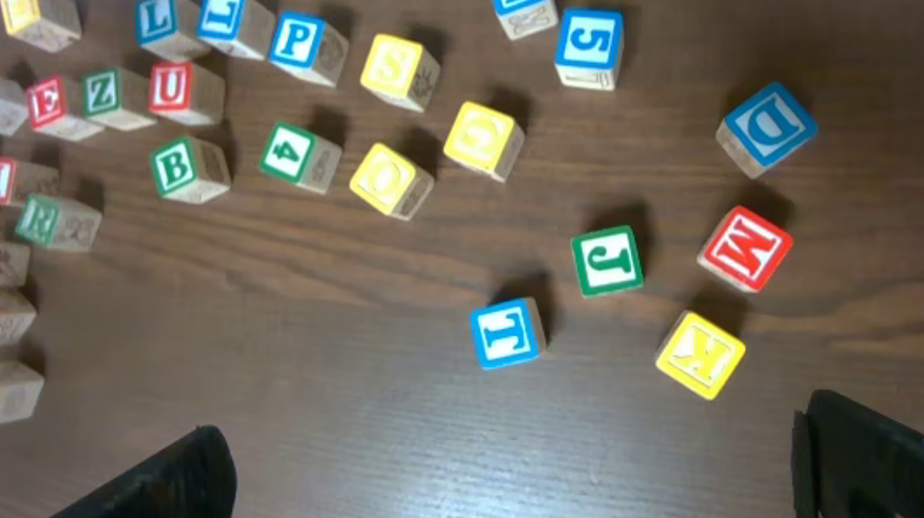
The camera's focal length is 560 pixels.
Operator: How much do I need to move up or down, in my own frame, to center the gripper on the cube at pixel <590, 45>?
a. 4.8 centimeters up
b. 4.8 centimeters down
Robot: a.
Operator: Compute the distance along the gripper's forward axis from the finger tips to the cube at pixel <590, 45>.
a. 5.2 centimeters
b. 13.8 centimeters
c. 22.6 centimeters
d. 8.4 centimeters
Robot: c.
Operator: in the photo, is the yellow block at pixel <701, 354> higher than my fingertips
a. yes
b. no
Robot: a.
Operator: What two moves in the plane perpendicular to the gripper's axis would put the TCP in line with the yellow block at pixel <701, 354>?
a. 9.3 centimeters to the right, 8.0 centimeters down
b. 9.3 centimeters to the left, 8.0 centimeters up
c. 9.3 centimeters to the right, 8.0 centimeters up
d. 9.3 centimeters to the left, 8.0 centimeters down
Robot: a.
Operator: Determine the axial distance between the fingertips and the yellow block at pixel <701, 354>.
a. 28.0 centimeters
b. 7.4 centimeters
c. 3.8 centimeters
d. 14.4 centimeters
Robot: d.
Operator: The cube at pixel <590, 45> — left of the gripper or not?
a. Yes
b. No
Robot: b.
